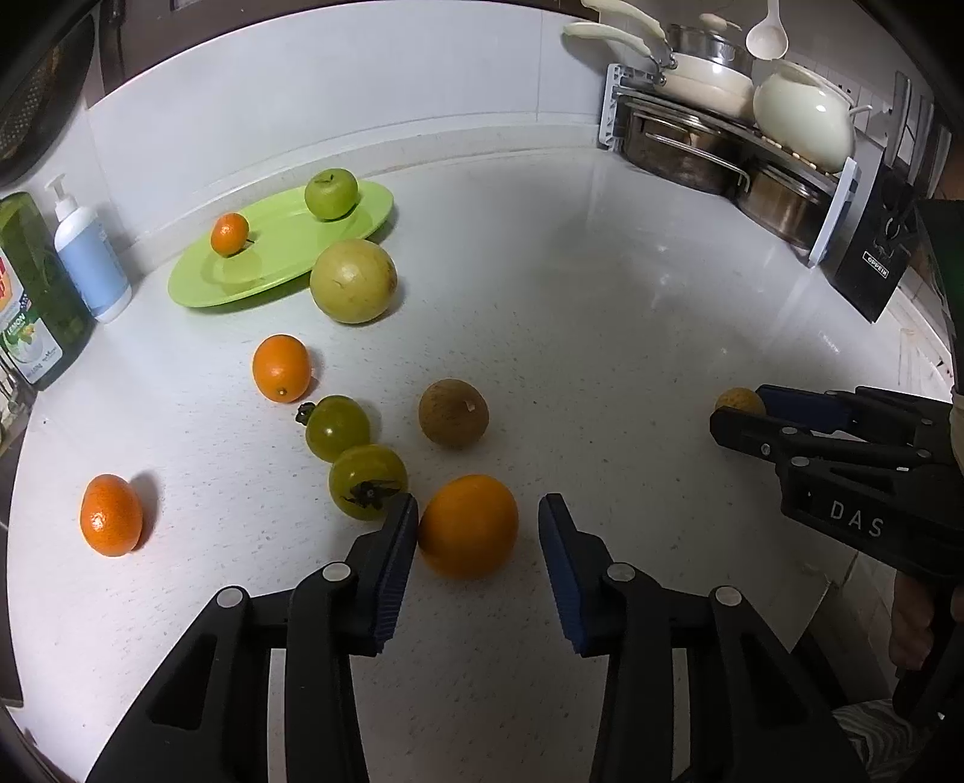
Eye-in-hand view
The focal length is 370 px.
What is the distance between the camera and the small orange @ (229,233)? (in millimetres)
249 mm.
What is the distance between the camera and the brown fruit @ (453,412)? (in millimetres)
144 mm.
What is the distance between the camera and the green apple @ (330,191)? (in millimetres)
262 mm.
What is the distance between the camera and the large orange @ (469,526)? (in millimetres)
104 mm.
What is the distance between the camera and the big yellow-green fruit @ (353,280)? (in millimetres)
178 mm.
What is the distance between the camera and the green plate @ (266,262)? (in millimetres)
257 mm.
